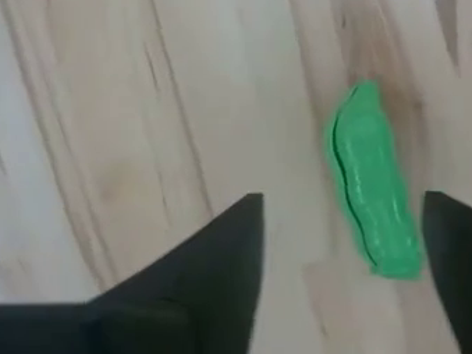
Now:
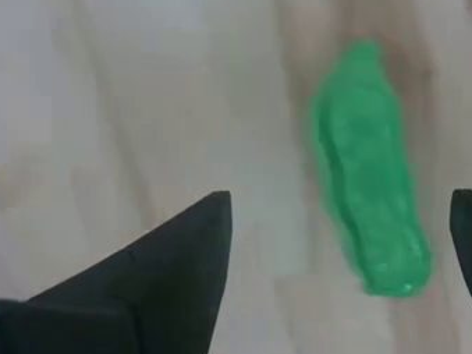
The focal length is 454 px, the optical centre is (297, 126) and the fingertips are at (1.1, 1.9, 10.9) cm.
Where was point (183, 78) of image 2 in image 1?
[234, 108]
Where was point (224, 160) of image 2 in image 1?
[262, 170]
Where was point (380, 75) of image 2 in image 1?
[377, 106]
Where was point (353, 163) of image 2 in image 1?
[357, 172]
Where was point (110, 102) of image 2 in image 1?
[185, 124]
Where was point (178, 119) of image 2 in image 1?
[231, 137]
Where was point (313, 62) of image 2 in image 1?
[329, 96]
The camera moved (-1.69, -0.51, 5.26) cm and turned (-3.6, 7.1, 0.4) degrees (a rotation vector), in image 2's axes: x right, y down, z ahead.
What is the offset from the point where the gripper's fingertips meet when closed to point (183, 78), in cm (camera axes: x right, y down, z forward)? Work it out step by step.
Same point in image 1: (234, 108)
Lens distortion: small
With the camera's turn undone = (234, 108) rotated by (3.6, -7.1, -0.4) degrees = (175, 79)
Parallax in x = 175 - 183 = -8 px, too small to triangulate
Estimated depth ~ 15.3 cm
Right of the camera = (x - centre x) * depth / focal length = (183 - 297) * 15.3 / 454 = -3.8 cm
Down from the camera = (y - centre y) * depth / focal length = (78 - 126) * 15.3 / 454 = -1.6 cm
From the fingertips = (right, down, depth) - fingertips = (-3.8, -1.6, 15.3) - (1.1, 1.9, 10.9) = (-4.9, -3.5, 4.4) cm
Is that point where the fingertips would close? no
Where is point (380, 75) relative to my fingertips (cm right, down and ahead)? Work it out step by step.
Same point in image 1: (377, 106)
Lens distortion: small
With the camera's turn undone = (377, 106) rotated by (3.6, -7.1, -0.4) degrees = (320, 77)
Parallax in x = 320 - 380 = -60 px
Pixels from centre = 320 - 297 = 23 px
Depth = (focal length * move right - pixels from centre * move ahead) / parallax = (454 * (-1.69) - 23 * 5.26) / (-60) = (-767.26 - 120.98) / (-60) = -888.24 / (-60) = 14.8 cm
Right of the camera = (x - centre x) * depth / focal length = (380 - 297) * 14.8 / 454 = 2.7 cm
Down from the camera = (y - centre y) * depth / focal length = (75 - 126) * 14.8 / 454 = -1.7 cm
From the fingertips = (right, down, depth) - fingertips = (2.7, -1.7, 14.8) - (1.1, 1.9, 10.9) = (1.6, -3.6, 3.9) cm
Is that point where the fingertips would close? no
